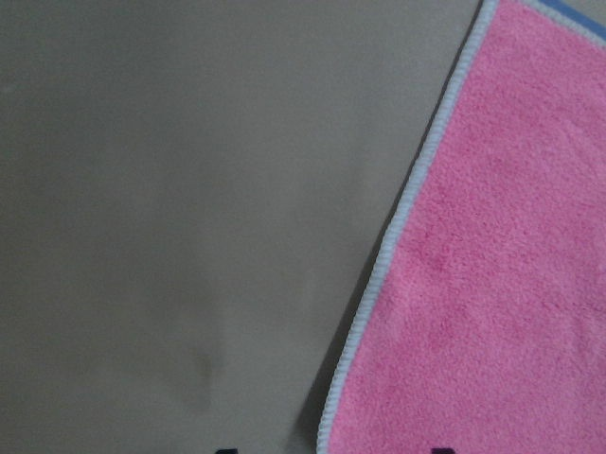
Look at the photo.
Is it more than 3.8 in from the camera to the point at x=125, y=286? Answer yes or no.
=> Yes
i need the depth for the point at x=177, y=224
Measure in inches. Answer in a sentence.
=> The point at x=177, y=224 has a depth from the camera of 7.1 in.
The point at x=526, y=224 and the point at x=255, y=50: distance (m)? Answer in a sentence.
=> The point at x=526, y=224 and the point at x=255, y=50 are 0.145 m apart.
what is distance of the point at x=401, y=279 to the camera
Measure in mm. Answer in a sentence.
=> From the lens, the point at x=401, y=279 is about 195 mm away.
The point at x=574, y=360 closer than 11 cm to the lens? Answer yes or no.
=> No
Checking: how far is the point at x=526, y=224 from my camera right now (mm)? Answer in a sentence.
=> From where the picture was taken, the point at x=526, y=224 is about 204 mm away.
